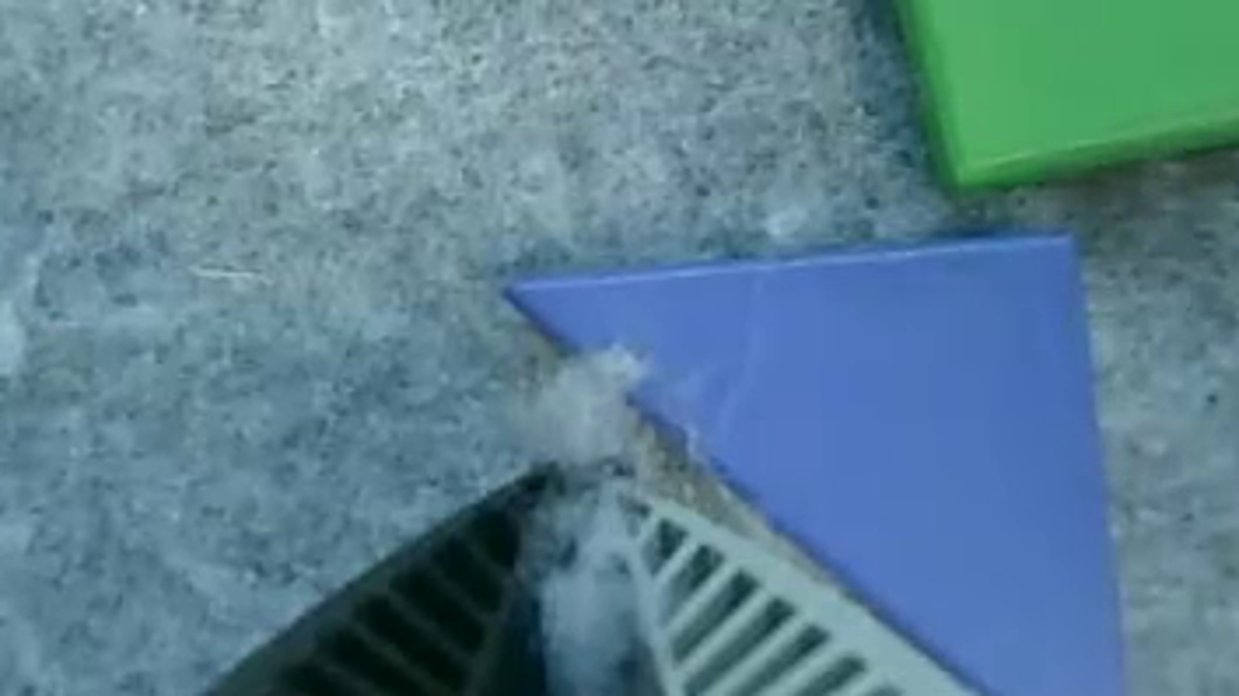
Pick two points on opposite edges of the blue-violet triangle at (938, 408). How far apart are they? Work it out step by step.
Actual size ~ 3.2 cm
Opposite edges: (817, 554), (1072, 248)
Size in pixels = sqrt((1072 - 817)**2 + (554 - 248)**2) = 398 px
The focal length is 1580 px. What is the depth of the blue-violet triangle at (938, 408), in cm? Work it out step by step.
Depth = focal length * actual size / size in pixels = 1580 * 3.2 / 398 = 12.7 cm
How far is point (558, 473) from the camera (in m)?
0.132
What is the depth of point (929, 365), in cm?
12.7
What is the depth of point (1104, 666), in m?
0.123
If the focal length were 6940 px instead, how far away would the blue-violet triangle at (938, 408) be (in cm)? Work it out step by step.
Depth = focal length * actual size / size in pixels = 6940 * 3.2 / 398 = 55.8 cm
